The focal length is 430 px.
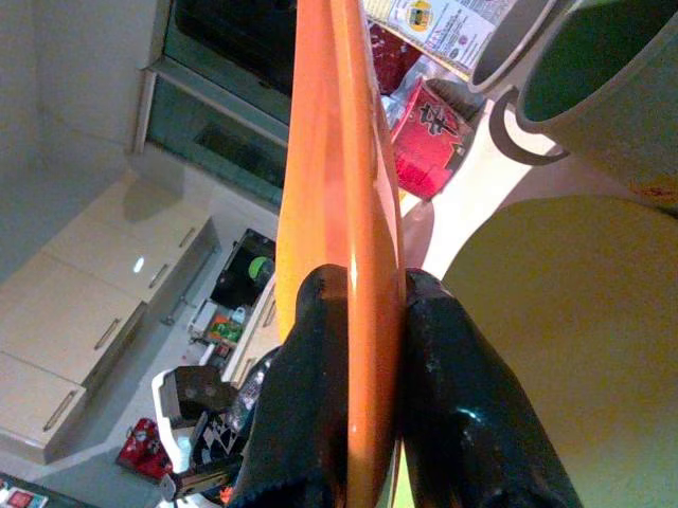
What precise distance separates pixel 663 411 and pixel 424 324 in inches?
4.73

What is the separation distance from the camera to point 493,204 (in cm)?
32.9

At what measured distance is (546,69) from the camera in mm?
183

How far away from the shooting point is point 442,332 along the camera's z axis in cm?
6.7

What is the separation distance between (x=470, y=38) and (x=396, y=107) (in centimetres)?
15.4

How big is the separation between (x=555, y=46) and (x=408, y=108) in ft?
0.871

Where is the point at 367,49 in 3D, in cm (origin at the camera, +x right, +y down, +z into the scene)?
(0.5, -3.2, 6.8)

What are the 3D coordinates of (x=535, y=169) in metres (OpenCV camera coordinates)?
(0.138, -0.055, 0.294)

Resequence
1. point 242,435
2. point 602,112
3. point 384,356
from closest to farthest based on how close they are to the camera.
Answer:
point 384,356
point 602,112
point 242,435

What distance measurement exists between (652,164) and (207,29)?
684 millimetres

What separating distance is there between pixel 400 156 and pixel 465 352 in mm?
407

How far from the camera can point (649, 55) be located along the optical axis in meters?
0.118

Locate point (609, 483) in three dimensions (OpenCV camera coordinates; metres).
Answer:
(0.092, 0.079, 0.142)

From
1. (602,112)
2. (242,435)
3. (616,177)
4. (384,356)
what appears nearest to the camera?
(384,356)

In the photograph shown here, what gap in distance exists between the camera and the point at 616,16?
0.170m

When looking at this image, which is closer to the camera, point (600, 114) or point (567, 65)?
point (600, 114)

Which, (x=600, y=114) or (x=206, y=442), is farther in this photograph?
(x=206, y=442)

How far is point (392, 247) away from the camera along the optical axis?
6.8cm

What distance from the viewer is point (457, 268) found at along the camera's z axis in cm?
30.2

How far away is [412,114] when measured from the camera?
1.415ft

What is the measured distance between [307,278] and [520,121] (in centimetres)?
14.1

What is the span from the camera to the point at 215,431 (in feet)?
0.876

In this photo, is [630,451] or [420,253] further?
[420,253]
